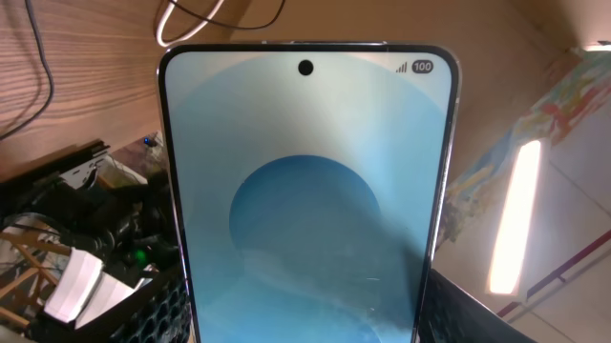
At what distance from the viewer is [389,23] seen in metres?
0.785

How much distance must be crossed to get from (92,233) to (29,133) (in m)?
0.153

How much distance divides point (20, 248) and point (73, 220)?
6.811 feet

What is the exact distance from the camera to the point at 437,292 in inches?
3.11

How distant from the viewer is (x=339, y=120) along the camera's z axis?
0.252ft

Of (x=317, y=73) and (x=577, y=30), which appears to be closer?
(x=317, y=73)

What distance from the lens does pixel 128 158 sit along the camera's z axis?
221.5 cm

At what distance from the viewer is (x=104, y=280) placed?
486 millimetres

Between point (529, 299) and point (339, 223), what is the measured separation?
2656 mm

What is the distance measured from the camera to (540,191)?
2.323 meters

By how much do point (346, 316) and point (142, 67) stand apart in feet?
1.895

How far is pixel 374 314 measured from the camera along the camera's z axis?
94 mm

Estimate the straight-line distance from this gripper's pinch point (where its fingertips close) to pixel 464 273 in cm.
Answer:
255.5

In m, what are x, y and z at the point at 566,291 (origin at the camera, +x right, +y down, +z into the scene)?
(1.742, 0.793, 2.047)

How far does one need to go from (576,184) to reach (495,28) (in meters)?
2.370

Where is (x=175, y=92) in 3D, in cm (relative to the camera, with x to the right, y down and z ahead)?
(-3.2, -2.0, 7.6)

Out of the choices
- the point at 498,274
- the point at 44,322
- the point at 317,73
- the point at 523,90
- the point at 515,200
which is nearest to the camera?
the point at 317,73

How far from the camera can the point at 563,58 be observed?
30.44 inches

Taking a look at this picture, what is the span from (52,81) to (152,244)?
9.64 inches

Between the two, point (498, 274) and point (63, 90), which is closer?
point (63, 90)

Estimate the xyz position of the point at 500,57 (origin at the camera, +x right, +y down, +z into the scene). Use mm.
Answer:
(500, -296, 787)

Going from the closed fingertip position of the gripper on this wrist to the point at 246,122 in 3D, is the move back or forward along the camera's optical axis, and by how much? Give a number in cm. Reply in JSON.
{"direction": "back", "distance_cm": 1.7}

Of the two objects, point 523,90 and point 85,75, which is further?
point 523,90

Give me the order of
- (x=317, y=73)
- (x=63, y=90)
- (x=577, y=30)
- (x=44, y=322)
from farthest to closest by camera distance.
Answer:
(x=577, y=30)
(x=44, y=322)
(x=63, y=90)
(x=317, y=73)

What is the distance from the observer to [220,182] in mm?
83

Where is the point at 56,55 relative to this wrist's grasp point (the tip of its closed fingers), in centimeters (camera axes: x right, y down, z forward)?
(-28.4, -16.8, 25.5)

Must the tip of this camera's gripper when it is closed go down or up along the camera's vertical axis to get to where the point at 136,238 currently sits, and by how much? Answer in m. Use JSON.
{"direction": "down", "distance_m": 0.067}
